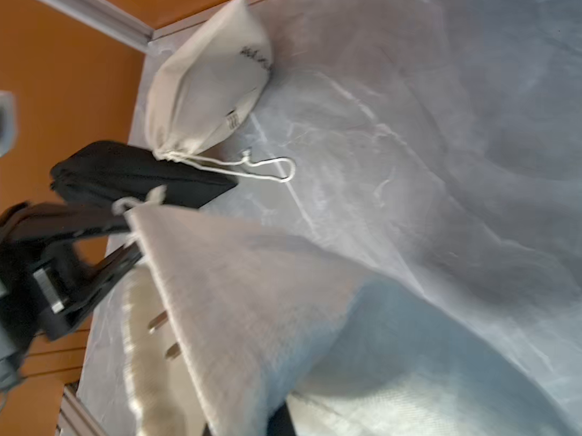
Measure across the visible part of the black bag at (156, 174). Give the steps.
Physical size ~ 22.7 cm
Endpoints: (50, 172), (227, 176)
Size in the image = sqrt((227 - 50)**2 + (176 - 172)**2) = 177 px
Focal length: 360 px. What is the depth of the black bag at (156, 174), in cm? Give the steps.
Distance = focal length * physical size / size in the image = 360 * 22.7 / 177 = 46.2 cm
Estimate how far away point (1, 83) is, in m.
0.65
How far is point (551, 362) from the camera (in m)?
0.27
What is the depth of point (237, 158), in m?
0.53
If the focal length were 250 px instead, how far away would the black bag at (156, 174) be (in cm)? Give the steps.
Distance = focal length * physical size / size in the image = 250 * 22.7 / 177 = 32.1 cm
